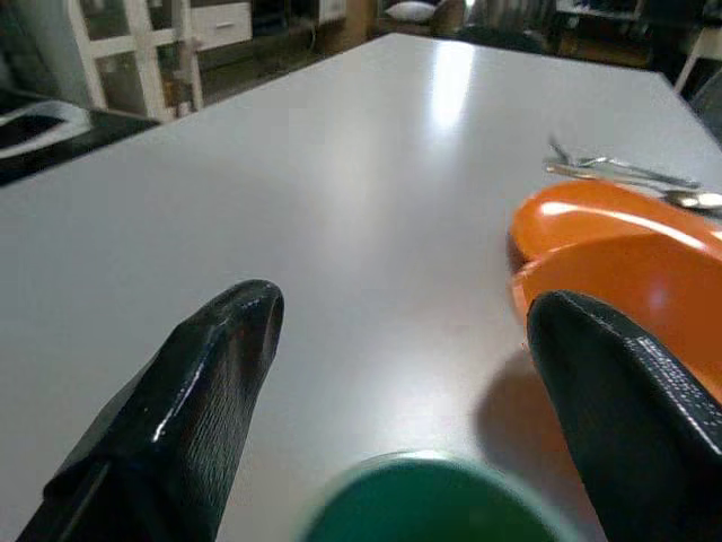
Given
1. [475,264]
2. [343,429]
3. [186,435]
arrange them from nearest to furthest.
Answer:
[186,435] < [343,429] < [475,264]

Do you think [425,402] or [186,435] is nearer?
[186,435]

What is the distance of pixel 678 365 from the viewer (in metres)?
0.070

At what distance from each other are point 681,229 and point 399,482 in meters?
0.410

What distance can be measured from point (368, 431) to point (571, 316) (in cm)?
18.2

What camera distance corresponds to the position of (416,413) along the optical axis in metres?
0.259

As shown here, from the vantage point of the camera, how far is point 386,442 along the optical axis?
24.4 centimetres

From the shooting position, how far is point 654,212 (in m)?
0.445

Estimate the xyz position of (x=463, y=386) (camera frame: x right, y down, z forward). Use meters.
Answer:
(0.059, 0.068, 0.275)

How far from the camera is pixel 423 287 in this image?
0.352m

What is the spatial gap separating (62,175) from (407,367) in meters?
0.432

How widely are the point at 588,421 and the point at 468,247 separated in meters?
0.327

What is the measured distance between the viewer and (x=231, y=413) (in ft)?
0.252

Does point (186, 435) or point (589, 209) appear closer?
point (186, 435)

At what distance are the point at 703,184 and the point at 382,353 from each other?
486 millimetres

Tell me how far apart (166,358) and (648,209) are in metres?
0.494

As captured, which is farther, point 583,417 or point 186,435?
point 583,417

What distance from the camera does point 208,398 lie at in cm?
6.6

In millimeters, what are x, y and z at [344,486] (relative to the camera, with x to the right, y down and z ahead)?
(-7, 73, 158)

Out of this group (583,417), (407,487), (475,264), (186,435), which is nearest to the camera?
(186,435)

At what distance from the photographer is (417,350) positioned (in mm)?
298

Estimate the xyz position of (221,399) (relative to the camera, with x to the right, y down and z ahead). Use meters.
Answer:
(-0.022, 0.020, 0.072)

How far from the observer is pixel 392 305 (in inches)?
13.10
